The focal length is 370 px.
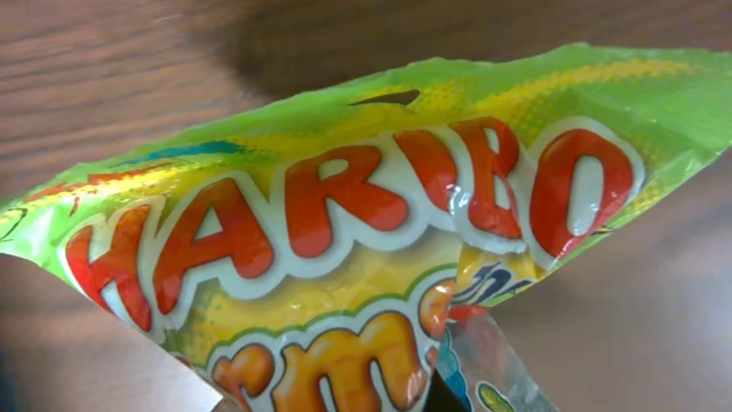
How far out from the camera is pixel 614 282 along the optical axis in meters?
0.147

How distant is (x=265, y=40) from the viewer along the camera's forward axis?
0.411ft

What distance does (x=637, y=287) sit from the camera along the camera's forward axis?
0.147m

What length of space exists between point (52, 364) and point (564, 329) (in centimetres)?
21.4

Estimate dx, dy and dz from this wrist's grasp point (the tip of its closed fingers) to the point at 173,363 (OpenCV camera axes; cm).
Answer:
(-7.9, 3.2, 6.0)

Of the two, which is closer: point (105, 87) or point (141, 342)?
point (105, 87)

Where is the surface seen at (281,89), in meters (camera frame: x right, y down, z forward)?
(-0.028, -0.040, 0.129)

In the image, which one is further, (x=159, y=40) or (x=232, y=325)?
(x=159, y=40)

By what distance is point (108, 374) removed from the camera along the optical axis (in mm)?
156

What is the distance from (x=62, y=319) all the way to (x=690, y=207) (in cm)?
25.1

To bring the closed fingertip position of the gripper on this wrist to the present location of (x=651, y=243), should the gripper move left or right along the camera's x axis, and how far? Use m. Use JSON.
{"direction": "right", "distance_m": 0.112}

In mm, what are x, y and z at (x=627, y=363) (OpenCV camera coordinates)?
(112, 67, 156)

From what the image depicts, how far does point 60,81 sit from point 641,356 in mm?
248

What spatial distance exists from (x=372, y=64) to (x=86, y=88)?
3.94 inches

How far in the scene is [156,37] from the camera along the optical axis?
125mm

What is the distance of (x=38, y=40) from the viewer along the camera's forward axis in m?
0.125

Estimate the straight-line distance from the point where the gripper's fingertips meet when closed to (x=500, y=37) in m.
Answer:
0.107

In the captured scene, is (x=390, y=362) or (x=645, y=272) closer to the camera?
(x=390, y=362)

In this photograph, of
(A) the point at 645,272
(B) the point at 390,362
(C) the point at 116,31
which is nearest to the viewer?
(B) the point at 390,362

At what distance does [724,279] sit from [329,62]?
0.175m

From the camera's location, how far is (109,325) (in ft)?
0.492

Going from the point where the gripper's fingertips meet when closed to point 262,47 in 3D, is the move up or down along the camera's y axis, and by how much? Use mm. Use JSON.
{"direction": "up", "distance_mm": 88}

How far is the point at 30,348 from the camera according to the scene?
0.500 feet

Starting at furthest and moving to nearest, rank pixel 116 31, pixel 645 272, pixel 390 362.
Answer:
pixel 645 272
pixel 116 31
pixel 390 362

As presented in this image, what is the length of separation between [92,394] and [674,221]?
0.248m

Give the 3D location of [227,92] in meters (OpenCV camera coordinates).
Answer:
(-0.047, -0.039, 0.129)

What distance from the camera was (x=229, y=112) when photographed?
0.428ft
